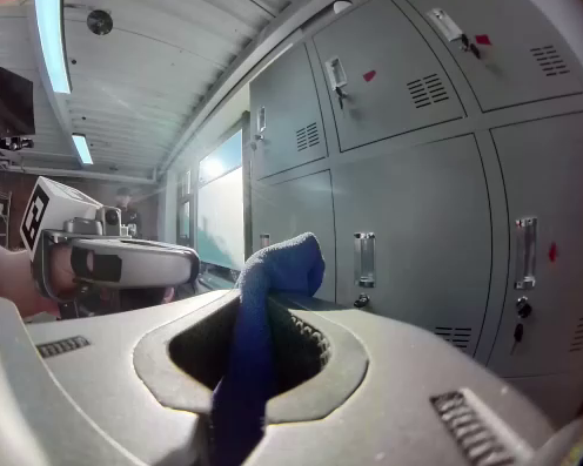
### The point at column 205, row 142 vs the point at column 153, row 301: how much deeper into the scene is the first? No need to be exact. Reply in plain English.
Relative to the camera, the point at column 205, row 142 is deeper than the point at column 153, row 301 by 216 cm.

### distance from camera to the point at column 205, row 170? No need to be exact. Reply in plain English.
The z-distance from the camera to the point at column 205, row 170 is 254 cm.

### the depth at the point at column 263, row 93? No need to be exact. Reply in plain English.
As far as I can tell, the point at column 263, row 93 is 52 cm from the camera.

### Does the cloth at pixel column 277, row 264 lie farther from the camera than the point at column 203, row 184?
Nope

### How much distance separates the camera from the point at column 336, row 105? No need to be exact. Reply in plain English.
The camera is separated from the point at column 336, row 105 by 37 cm.

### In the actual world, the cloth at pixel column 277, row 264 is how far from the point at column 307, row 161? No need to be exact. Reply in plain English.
The distance of the cloth at pixel column 277, row 264 from the point at column 307, row 161 is about 39 cm.

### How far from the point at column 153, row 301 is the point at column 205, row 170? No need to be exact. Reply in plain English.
The real-world distance between the point at column 205, row 170 and the point at column 153, row 301 is approximately 294 cm.

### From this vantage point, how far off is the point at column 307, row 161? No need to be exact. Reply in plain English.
The point at column 307, row 161 is at a depth of 44 cm.

